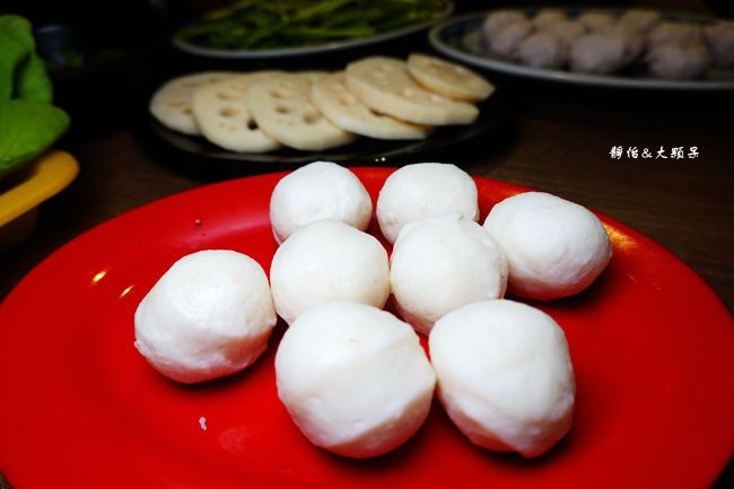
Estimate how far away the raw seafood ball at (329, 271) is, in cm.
16.3
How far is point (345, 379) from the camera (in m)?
0.111
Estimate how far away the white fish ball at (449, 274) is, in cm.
16.9
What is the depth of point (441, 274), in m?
0.149
